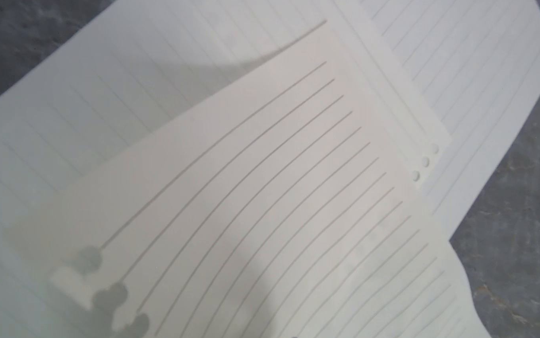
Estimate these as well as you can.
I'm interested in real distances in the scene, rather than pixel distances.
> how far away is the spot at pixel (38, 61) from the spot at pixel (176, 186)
Around 5.9 cm, point to point.
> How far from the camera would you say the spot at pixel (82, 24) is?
Depth: 9.1 cm.
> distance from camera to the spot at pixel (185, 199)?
Looks like 9.8 cm.
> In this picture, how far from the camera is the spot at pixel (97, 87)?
Looks like 9.1 cm.
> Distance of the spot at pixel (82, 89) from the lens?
I'd estimate 8.9 cm.
